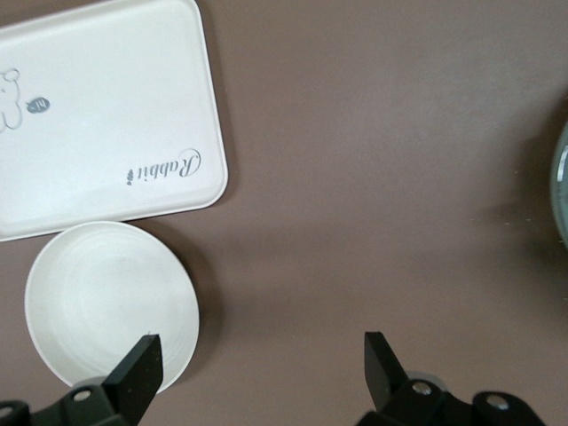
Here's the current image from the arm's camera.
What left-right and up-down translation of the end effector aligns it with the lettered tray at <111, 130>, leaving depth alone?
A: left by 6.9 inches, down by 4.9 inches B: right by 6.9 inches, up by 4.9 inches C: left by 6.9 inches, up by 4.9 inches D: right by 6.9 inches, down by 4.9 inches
C: left by 6.9 inches, up by 4.9 inches
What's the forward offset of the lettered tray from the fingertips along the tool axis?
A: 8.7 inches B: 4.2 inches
A: 8.7 inches
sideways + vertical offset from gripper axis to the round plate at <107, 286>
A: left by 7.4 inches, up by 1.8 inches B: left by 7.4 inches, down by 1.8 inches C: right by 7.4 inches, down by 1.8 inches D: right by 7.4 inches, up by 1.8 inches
B: left by 7.4 inches, down by 1.8 inches
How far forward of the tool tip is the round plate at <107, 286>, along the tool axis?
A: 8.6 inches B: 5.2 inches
A: 8.6 inches
